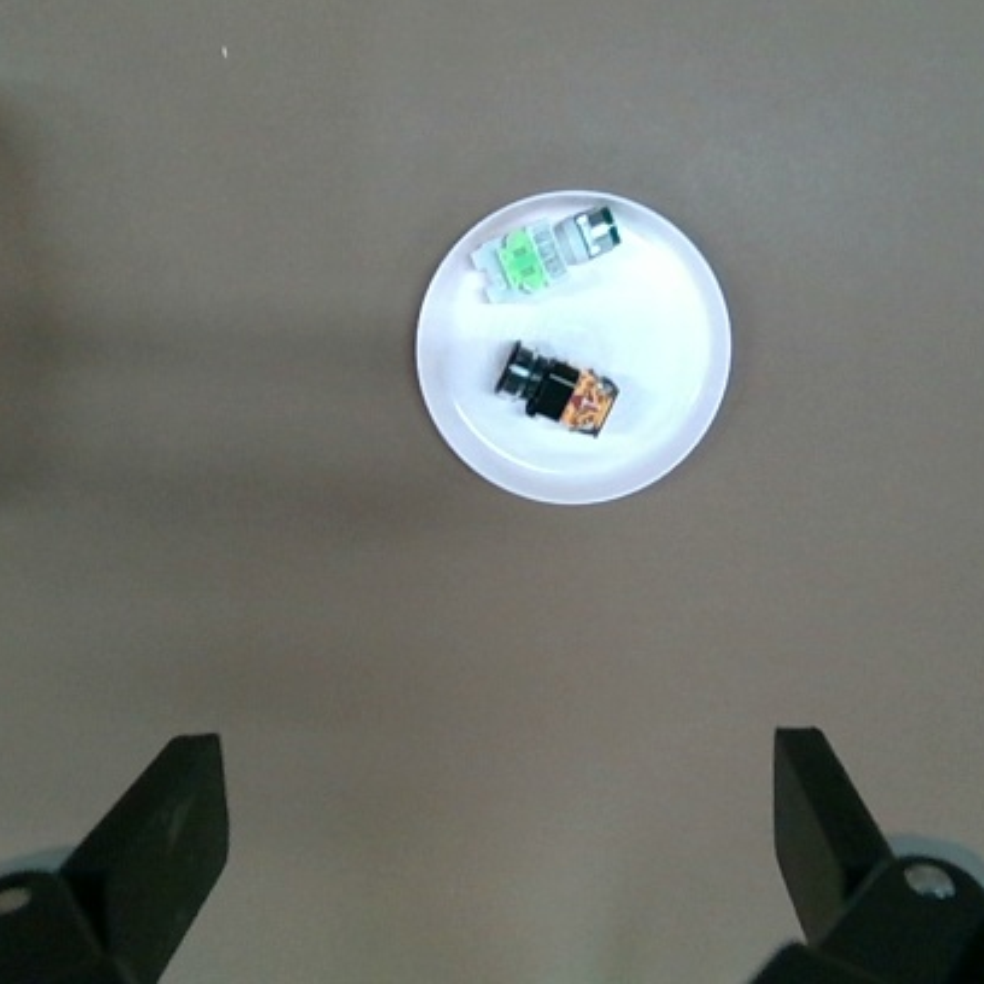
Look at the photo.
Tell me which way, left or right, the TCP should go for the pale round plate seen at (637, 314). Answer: right
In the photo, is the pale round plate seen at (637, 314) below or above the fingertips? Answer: above
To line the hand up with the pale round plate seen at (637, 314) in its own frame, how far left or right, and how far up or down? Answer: 6.1 centimetres to the right, 7.0 centimetres up
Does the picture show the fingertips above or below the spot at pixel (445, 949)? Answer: above
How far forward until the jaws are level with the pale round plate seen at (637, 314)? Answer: approximately 40.1 centimetres
